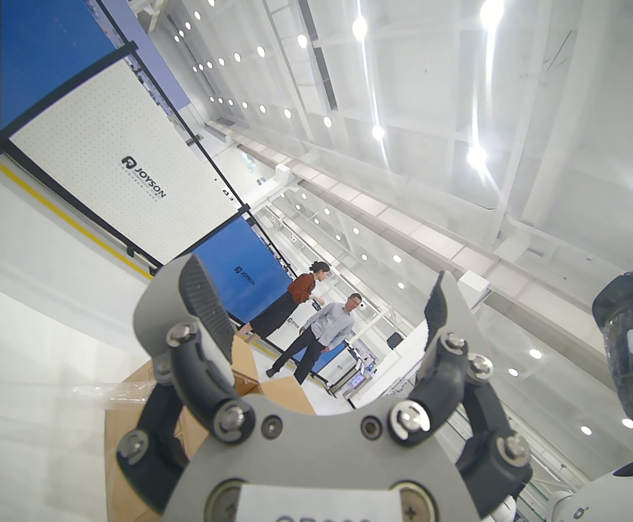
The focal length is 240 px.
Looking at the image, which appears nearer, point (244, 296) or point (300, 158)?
point (244, 296)

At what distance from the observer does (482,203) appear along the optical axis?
7.003 meters

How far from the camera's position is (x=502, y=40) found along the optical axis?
4231 mm

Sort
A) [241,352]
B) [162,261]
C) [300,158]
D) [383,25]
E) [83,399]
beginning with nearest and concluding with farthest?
[83,399] → [241,352] → [162,261] → [383,25] → [300,158]

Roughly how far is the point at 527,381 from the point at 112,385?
10253 mm

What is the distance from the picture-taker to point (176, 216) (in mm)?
2209

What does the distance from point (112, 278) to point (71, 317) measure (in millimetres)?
597

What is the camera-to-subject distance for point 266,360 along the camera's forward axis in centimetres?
348.0

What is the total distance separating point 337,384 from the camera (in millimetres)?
6601

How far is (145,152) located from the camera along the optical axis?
1.816m

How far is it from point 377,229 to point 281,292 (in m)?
6.292

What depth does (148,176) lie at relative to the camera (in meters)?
1.911

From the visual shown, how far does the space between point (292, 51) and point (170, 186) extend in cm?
803.6

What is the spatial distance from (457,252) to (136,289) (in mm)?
8204

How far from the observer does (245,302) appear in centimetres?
325.8

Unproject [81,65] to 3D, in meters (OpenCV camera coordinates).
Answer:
(-1.561, -1.271, 1.350)

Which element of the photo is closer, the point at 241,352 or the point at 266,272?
the point at 241,352

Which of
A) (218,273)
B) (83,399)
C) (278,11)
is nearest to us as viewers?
(83,399)

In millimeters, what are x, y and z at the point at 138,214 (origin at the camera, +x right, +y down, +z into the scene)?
(-1625, -409, 2021)

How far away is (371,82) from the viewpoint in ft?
21.800

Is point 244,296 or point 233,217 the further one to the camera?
point 244,296

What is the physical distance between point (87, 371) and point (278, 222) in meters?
9.078

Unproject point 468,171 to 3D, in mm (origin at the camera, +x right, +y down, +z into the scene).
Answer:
(4242, -2595, 6727)
